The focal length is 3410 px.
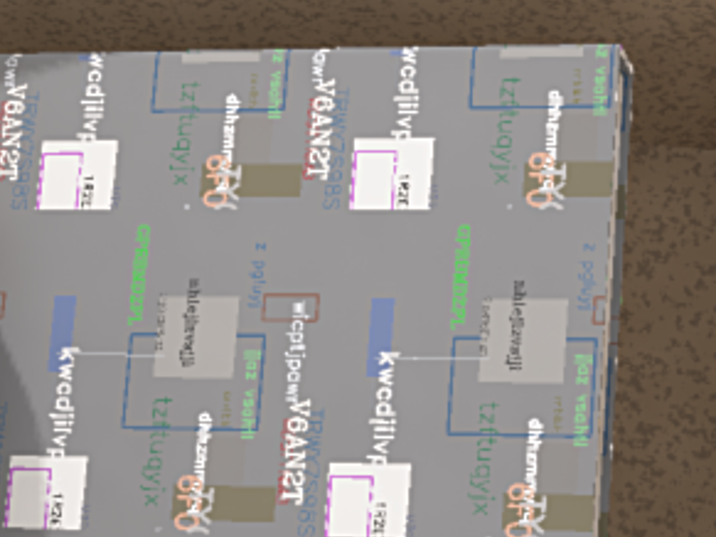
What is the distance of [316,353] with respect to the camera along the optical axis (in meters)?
0.737

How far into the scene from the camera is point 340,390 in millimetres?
733

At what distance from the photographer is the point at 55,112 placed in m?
0.768

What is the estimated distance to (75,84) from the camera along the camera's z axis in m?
0.768

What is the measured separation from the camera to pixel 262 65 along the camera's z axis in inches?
29.86

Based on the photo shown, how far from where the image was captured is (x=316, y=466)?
28.72 inches
